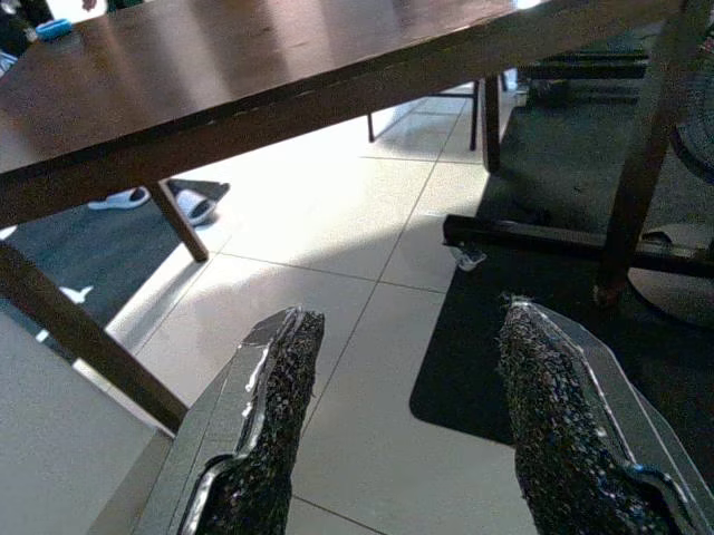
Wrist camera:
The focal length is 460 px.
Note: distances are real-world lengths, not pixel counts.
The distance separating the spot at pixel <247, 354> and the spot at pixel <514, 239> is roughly 96.2cm.
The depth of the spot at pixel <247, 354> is 8.3cm.
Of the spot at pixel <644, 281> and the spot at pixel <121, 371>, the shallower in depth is the spot at pixel <121, 371>.
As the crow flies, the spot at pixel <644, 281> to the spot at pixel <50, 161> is 106.6cm.
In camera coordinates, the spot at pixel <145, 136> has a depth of 49.1cm.
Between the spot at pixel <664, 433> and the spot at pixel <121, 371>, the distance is 84.0cm.
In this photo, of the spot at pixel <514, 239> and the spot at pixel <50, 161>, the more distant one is the spot at pixel <514, 239>.
